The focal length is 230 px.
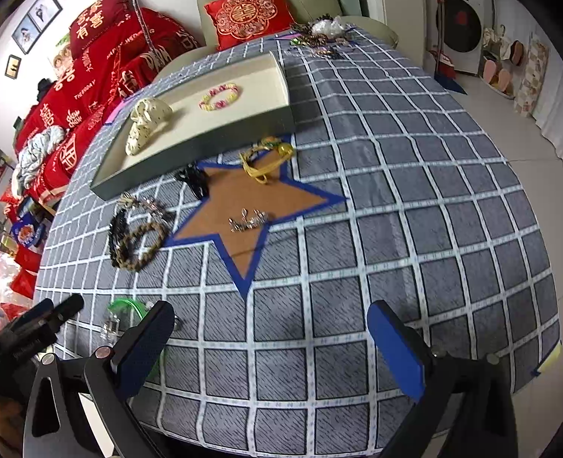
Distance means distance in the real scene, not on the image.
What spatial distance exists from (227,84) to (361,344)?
376 mm

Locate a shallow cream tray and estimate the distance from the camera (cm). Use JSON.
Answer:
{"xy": [276, 91], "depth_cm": 27.4}

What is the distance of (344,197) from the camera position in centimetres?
17.4

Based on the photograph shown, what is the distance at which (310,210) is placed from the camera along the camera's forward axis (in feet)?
0.579

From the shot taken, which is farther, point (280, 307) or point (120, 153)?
point (120, 153)

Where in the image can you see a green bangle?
(125, 310)

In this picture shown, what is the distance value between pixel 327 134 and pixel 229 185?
10.9cm

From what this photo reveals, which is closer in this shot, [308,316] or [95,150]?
[308,316]

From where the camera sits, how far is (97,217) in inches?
10.01

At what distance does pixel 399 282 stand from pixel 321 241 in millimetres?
63

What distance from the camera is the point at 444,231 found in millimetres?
142

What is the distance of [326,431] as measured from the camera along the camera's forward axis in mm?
100

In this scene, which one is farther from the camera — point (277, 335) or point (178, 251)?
point (178, 251)

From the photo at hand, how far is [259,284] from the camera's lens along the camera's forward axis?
0.158 m

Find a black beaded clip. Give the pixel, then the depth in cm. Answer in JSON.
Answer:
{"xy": [118, 233], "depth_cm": 21.7}

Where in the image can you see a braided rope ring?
[146, 244]

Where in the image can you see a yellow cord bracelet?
(267, 159)

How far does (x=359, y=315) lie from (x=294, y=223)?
0.269ft

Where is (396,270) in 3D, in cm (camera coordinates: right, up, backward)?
(7.8, -2.8, -14.0)

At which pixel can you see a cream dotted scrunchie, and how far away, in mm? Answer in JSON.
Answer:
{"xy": [148, 123], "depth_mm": 278}

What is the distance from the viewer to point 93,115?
96.3 cm

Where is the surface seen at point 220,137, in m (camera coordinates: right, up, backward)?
(-0.061, 0.094, -0.214)

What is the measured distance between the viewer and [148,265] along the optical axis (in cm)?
18.9
